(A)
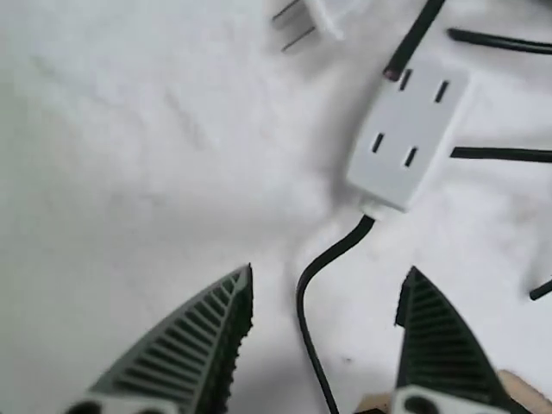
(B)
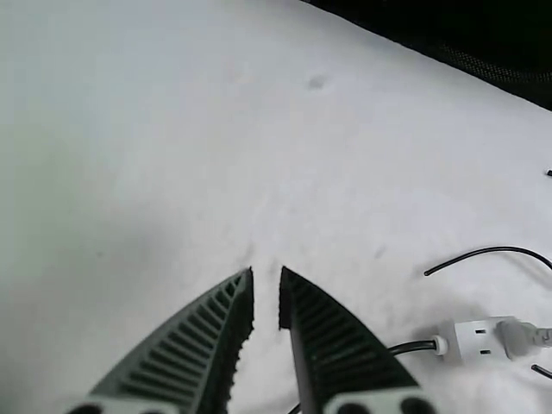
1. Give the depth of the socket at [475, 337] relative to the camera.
about 0.240m
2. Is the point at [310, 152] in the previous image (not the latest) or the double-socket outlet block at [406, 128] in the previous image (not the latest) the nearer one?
the double-socket outlet block at [406, 128] in the previous image (not the latest)
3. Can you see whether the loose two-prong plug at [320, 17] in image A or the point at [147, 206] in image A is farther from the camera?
the point at [147, 206] in image A
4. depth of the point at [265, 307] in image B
about 0.251m
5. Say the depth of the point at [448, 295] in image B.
about 0.270m
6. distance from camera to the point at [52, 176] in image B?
about 0.285m
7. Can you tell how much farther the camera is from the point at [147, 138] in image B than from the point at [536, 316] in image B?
about 0.043m
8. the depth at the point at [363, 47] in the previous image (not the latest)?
about 0.143m
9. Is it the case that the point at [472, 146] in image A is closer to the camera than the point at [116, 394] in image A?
no
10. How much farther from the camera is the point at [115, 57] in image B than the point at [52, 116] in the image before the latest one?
0.197m
